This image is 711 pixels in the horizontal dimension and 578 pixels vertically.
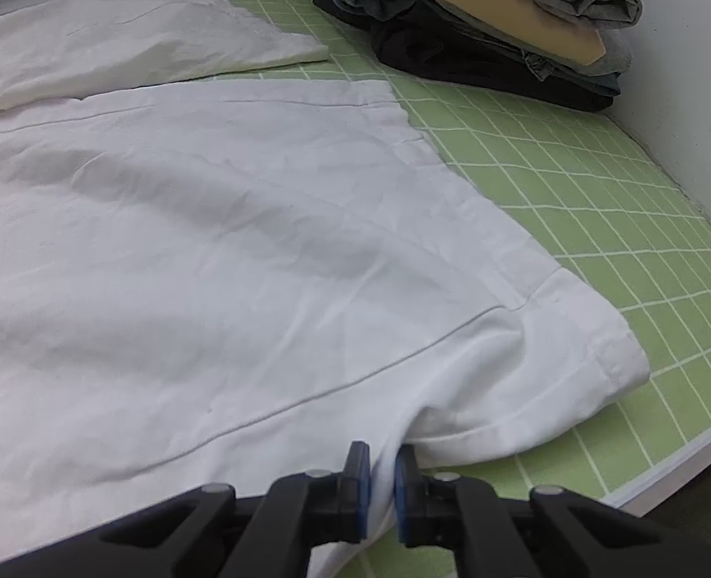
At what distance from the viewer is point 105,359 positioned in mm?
163

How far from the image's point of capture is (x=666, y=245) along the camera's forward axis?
0.34 meters

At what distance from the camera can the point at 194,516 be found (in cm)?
7.2

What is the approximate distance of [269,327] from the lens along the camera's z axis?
18.9cm

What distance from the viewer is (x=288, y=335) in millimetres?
189

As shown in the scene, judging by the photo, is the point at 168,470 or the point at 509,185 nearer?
the point at 168,470

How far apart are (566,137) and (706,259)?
0.600 feet

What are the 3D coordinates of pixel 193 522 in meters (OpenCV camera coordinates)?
(-0.028, 0.038, 0.069)

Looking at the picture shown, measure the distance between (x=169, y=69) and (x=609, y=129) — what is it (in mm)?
481

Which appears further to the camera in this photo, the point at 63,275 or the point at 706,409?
the point at 706,409

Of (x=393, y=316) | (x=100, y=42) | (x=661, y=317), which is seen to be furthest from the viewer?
(x=100, y=42)

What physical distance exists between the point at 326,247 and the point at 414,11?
311 mm

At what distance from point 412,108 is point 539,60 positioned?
19.7cm

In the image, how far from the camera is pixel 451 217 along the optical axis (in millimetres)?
269

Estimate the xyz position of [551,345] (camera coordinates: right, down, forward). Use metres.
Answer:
(0.089, 0.025, 0.203)

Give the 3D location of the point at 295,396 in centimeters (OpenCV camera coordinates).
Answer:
(-2.2, 3.9, 17.2)

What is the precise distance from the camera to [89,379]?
156 millimetres

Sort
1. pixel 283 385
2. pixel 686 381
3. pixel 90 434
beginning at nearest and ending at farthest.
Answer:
pixel 90 434, pixel 283 385, pixel 686 381

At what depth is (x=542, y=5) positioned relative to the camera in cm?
35.1

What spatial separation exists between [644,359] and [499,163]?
196mm

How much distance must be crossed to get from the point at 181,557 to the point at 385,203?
0.753ft

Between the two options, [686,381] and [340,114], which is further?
[340,114]

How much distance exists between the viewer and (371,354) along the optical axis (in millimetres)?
192
